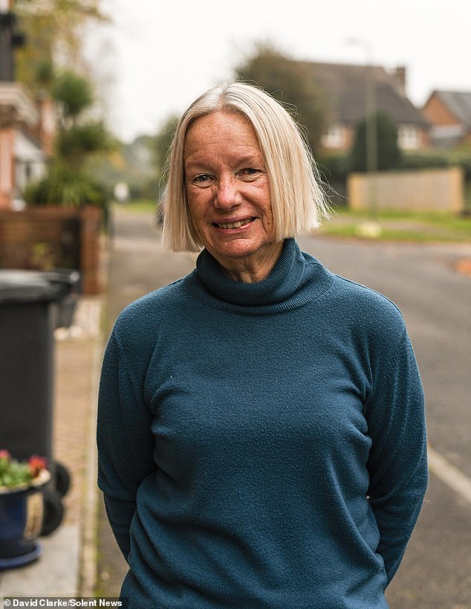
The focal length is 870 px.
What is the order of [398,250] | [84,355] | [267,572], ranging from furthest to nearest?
[398,250]
[84,355]
[267,572]

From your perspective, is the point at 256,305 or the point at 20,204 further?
the point at 20,204

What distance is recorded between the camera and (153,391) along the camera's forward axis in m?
2.05

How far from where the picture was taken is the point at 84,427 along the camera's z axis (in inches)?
287

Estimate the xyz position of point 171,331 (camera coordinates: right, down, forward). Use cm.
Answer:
(-15, 6, 204)

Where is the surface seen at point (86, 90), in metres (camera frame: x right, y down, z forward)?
(-3.83, -5.50, 22.48)

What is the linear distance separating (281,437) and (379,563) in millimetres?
398

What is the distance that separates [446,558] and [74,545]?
80.1 inches

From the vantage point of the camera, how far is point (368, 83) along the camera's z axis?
33188mm

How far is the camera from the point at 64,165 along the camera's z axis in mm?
19094

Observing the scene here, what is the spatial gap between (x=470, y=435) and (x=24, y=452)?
384cm

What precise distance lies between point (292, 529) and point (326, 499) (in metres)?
0.10

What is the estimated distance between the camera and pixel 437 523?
527 cm

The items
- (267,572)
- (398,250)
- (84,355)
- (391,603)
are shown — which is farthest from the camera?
(398,250)

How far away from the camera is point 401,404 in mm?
2057

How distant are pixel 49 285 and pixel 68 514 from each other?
1479mm

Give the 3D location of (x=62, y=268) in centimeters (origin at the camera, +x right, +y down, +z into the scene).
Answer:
(-300, -63, 1509)

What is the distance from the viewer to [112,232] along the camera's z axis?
26031mm

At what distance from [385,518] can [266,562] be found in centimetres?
40

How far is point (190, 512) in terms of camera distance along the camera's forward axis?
194 cm

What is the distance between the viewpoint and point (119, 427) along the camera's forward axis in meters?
2.15

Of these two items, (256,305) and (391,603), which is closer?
(256,305)
